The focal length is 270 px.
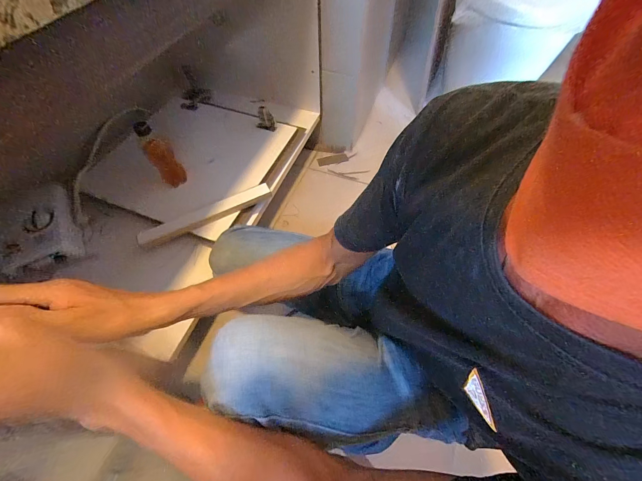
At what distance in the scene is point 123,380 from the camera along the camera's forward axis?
0.740ft

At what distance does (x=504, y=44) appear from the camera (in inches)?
49.33

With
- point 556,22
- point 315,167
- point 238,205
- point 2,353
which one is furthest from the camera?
point 556,22

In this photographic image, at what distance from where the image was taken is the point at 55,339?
215mm

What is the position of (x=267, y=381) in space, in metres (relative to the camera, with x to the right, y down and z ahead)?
(-0.052, 0.137, 0.266)

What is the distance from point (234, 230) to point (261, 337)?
344 millimetres

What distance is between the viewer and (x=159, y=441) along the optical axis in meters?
0.223

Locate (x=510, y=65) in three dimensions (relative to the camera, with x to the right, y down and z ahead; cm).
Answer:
(94.3, -87.6, 136.7)

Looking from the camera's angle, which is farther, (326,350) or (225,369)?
(326,350)

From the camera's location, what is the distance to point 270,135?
85.2 cm

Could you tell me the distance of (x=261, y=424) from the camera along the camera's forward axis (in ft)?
0.888

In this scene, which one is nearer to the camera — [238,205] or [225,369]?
[225,369]

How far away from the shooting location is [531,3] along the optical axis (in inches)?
44.99

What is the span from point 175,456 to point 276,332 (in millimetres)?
127

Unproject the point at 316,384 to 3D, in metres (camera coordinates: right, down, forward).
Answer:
(-0.005, 0.151, 0.287)

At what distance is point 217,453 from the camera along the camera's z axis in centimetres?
23.2

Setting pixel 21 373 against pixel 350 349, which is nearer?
pixel 21 373

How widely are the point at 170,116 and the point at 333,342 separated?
0.763 meters

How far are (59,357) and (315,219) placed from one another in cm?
74.1

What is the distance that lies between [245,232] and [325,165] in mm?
551

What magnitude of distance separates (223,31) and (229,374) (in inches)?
33.13

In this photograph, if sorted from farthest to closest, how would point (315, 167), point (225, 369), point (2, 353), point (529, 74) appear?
1. point (529, 74)
2. point (315, 167)
3. point (225, 369)
4. point (2, 353)

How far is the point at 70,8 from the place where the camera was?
22.5 cm
